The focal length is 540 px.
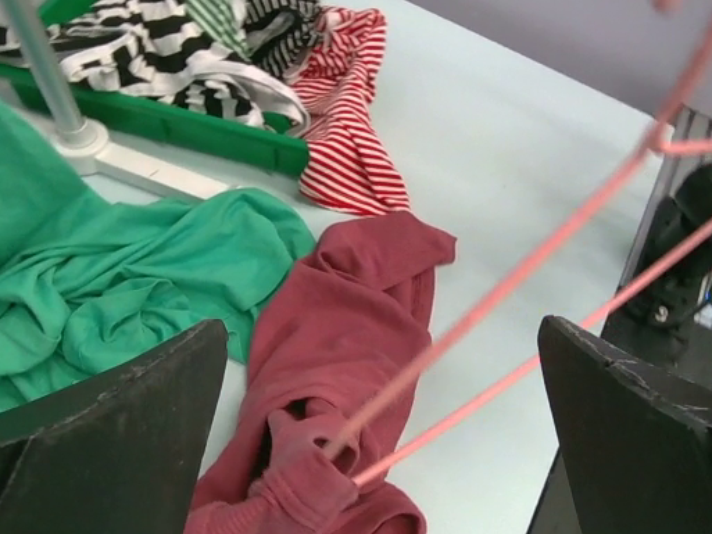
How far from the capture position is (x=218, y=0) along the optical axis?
1.860 ft

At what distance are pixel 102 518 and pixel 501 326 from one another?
480 millimetres

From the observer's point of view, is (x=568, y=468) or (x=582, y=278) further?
(x=582, y=278)

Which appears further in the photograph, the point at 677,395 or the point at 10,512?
the point at 677,395

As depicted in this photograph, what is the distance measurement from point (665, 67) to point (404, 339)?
597mm

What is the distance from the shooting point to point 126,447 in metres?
0.10

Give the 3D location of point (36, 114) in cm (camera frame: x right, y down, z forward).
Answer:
(-34.7, -16.6, 60.8)

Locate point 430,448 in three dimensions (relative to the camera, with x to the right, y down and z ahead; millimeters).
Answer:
(64, 154, 456)

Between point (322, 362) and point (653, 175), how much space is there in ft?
1.71

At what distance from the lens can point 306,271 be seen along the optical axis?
19.39 inches

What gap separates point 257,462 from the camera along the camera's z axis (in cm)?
36.9

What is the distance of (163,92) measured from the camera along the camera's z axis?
0.59 metres

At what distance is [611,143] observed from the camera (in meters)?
0.71

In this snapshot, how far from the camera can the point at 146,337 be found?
1.538ft

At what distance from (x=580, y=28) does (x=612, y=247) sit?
1.217ft

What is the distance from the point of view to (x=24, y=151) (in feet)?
1.29

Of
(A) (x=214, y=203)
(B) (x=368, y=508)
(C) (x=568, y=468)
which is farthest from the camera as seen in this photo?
(A) (x=214, y=203)

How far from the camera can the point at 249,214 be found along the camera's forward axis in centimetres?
52.6

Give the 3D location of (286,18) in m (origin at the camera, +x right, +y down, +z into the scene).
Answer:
(-0.075, -0.270, 0.593)

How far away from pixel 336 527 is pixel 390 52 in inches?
24.23

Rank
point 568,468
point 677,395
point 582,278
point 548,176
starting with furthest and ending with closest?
point 548,176 → point 582,278 → point 568,468 → point 677,395

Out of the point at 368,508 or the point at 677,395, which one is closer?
the point at 677,395

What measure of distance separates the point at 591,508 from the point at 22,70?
650 mm
